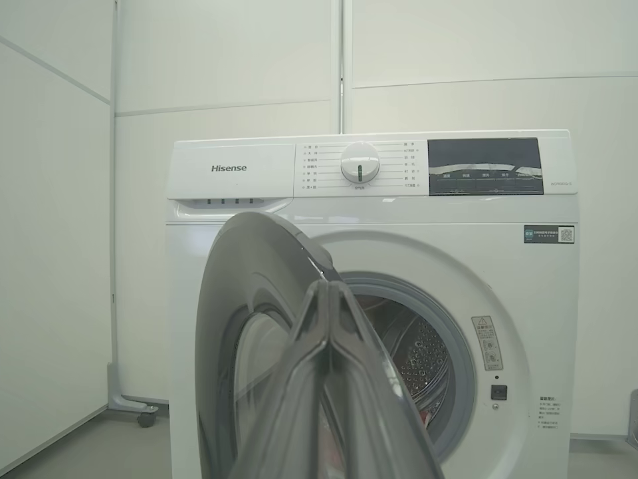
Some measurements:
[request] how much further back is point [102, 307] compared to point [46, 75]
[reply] 212 mm
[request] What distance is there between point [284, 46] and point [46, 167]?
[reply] 809 mm
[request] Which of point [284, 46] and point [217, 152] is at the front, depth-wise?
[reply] Point [217, 152]
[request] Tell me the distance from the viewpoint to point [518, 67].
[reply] 948 mm
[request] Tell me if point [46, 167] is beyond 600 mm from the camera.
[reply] Yes
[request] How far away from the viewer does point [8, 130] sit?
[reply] 842 mm
